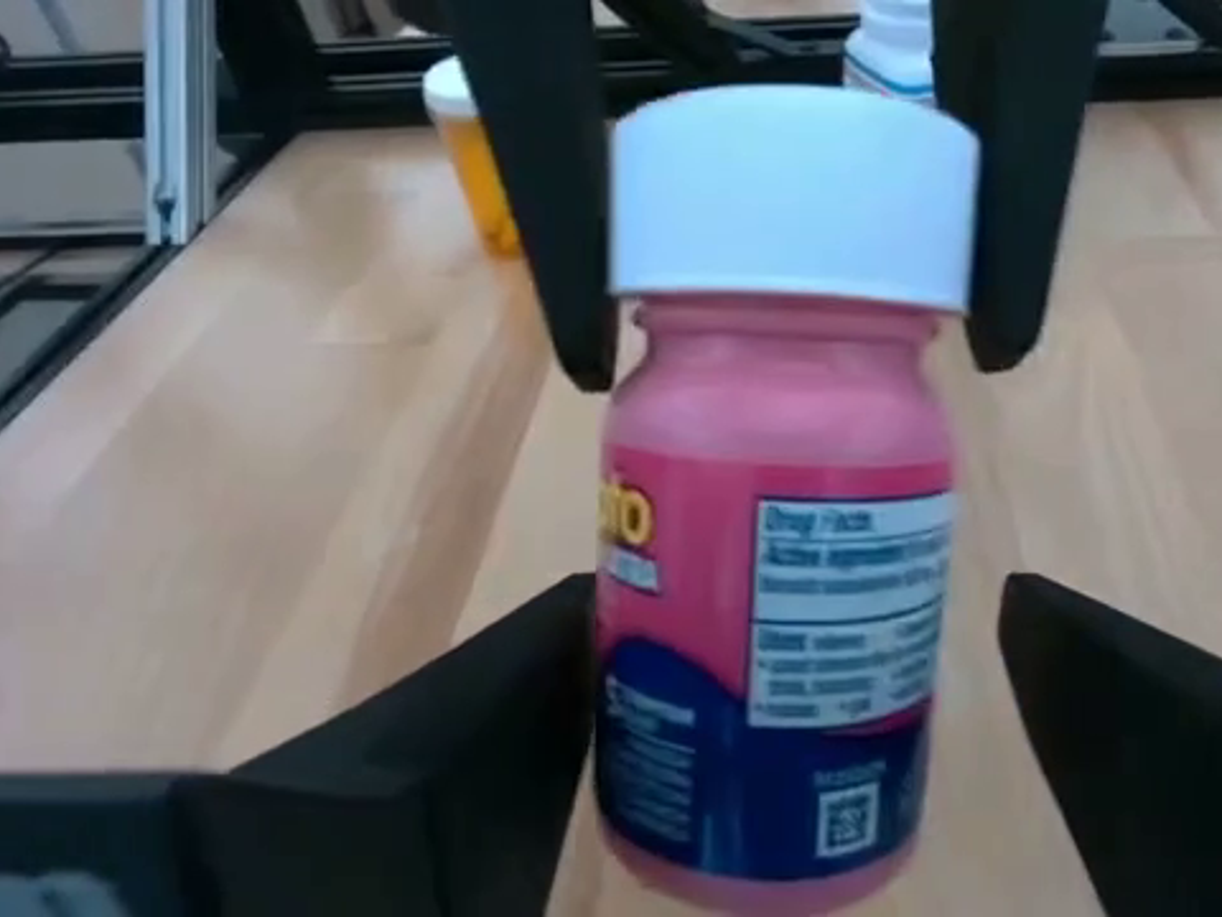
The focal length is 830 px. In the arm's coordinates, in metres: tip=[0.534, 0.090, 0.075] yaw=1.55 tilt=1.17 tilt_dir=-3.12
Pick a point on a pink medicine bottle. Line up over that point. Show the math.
Pink medicine bottle: at (770, 587)
Where the gripper would land: (800, 602)
Error right in the picture ≈ -0.003 m
Error up in the picture ≈ -0.020 m
Picture right, in the arm's axes = (cos(yaw), sin(yaw)) = (cos(1.55), sin(1.55)) = (0.021, 1.000)
Picture up, in the arm's axes = (-sin(yaw), cos(yaw)) = (-1.000, 0.021)
Move = error right × picture right + error up × picture up = -0.003 × (0.021, 1.000) + (-0.020) × (-1.000, 0.021) = (0.020, -0.003) m
New position = tip + move = (0.534, 0.090) + (0.020, -0.003) = (0.554, 0.087) m
Distance to move = √(0.020² + (-0.003)²) = 0.02022 m
Lined up already (within 0.02 m)? 0.02022 ≥ 0.02, so no
